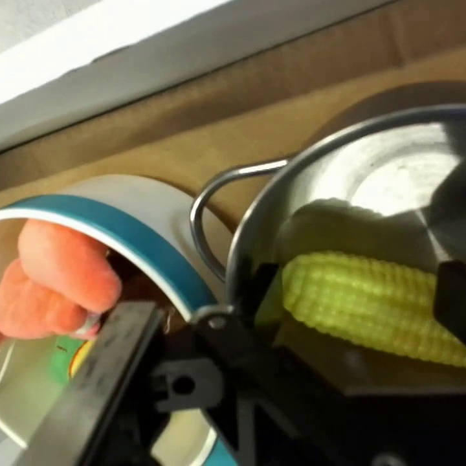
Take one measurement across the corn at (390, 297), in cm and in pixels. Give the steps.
Real size ≈ 3.0 cm
Opposite edges: (378, 351), (398, 265)
Apparent size = √((398 − 378)² + (351 − 265)²) = 88 px
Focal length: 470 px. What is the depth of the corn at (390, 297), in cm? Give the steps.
Distance from the camera = focal length × real size ÷ apparent size = 470 × 3.0 ÷ 88 = 16.0 cm
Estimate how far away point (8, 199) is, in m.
0.24
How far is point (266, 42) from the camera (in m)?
0.16
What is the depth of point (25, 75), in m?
0.12
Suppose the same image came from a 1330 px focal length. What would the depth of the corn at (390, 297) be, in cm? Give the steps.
Distance from the camera = focal length × real size ÷ apparent size = 1330 × 3.0 ÷ 88 = 45.3 cm
